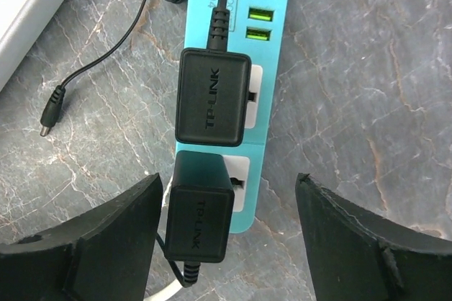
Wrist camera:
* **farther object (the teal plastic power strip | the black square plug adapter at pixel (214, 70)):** The teal plastic power strip
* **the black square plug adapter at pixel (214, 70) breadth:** 2.5 centimetres
